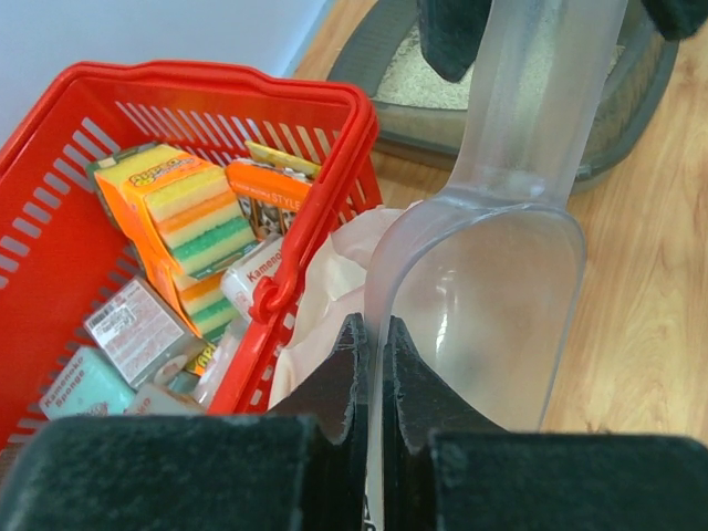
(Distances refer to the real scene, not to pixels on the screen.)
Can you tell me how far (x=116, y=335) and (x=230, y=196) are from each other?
17.0 centimetres

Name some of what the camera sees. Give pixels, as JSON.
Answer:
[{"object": "clear scoop", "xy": [491, 278]}]

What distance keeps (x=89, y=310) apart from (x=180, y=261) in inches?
6.16

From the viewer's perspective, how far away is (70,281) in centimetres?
46.4

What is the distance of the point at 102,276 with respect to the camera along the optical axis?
1.601 feet

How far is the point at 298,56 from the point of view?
728mm

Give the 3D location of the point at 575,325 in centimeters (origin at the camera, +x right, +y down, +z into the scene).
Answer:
(20.3, 5.5, 42.5)

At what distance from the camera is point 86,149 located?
1.502ft

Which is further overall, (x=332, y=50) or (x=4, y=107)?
(x=332, y=50)

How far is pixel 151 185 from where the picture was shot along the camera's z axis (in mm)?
395

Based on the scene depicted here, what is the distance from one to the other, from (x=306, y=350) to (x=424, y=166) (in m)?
0.427

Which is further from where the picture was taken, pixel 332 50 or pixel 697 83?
pixel 332 50

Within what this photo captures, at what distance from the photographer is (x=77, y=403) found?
44.0 centimetres

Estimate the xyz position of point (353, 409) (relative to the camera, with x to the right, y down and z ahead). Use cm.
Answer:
(0.0, 2.5, 8.2)

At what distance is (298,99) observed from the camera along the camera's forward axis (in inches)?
12.99

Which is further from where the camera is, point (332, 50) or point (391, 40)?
point (332, 50)

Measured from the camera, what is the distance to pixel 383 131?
514 millimetres

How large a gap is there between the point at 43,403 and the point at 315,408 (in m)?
0.475
